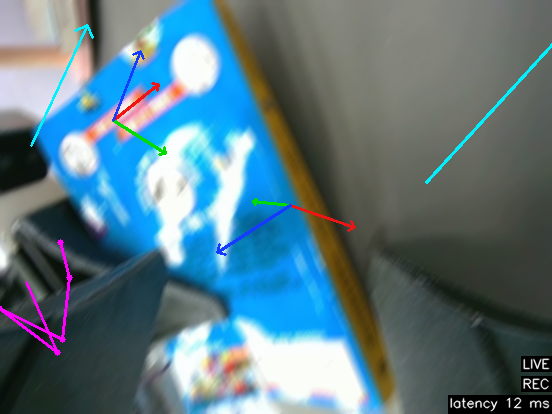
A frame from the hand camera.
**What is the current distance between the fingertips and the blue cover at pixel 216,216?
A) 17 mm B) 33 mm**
B

